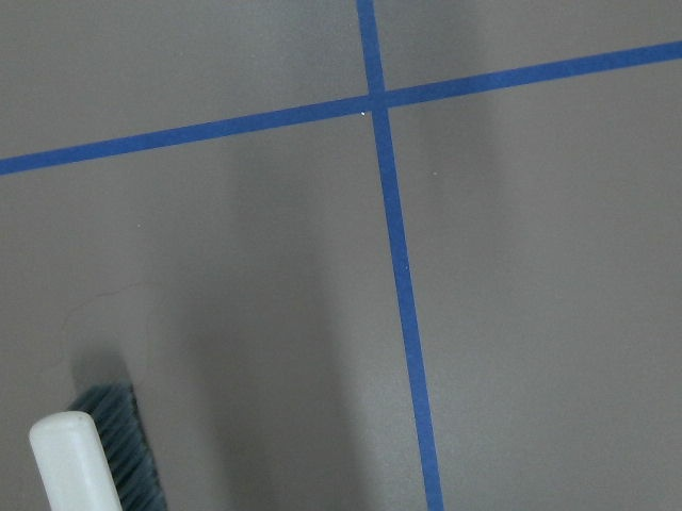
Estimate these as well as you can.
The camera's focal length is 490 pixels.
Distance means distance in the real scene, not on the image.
> What is the Euclidean distance between the point at [236, 52] and the point at [22, 241]?
185 millimetres.
> Please give distance of the point at [591, 25] from the point at [190, 160].
253 millimetres.
> Range to the point at [302, 458]?
317 millimetres.
